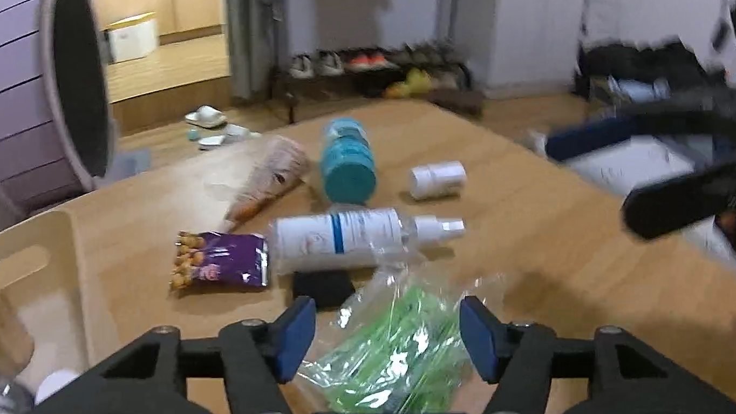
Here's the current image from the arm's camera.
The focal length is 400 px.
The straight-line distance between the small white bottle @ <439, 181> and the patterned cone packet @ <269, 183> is 14 cm.
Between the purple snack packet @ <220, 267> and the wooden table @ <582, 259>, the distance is 26 cm.
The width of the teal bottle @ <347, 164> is 5 cm.
